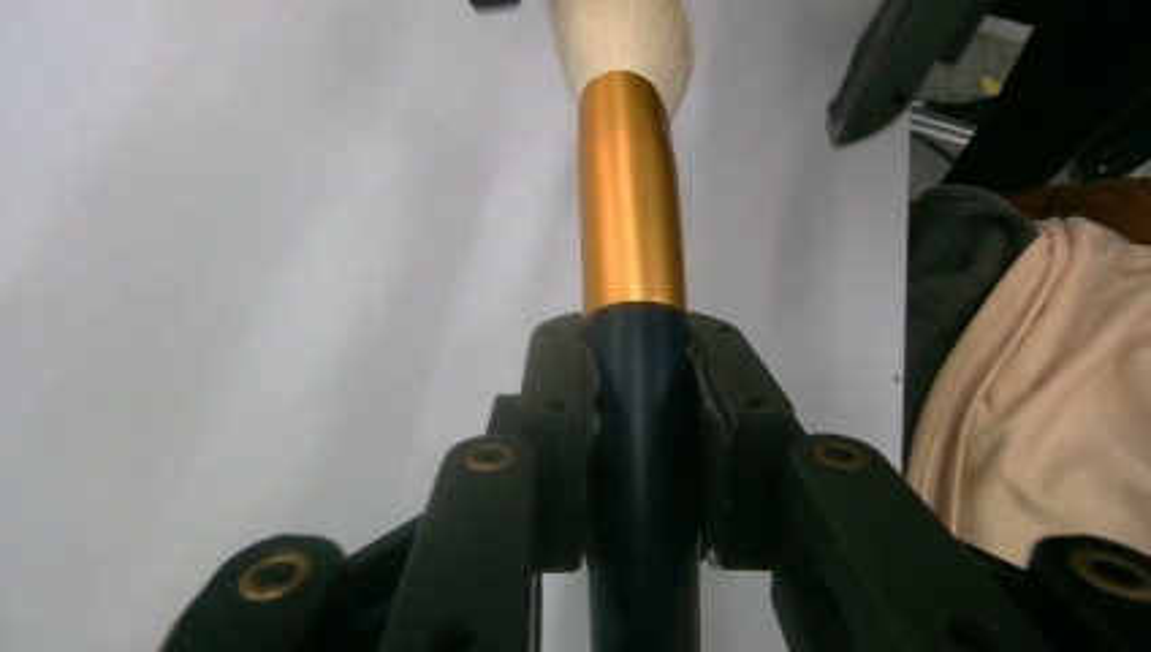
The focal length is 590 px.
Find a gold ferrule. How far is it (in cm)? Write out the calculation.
Location: (628, 188)
Endpoints: (581, 194), (678, 188)
Size in pixels = sqrt((678 - 581)**2 + (194 - 188)**2) = 97 px
Real size ~ 1.5 cm
Distance = focal length * real size / size in pixels = 590 * 1.5 / 97 = 9.1 cm
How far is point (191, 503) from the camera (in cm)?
14.9
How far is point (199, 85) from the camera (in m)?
0.204
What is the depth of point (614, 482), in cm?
7.7
